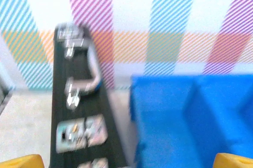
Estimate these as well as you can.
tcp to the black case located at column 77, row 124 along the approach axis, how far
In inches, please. 2.3 inches.
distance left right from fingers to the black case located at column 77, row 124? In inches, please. 1.8 inches to the left.
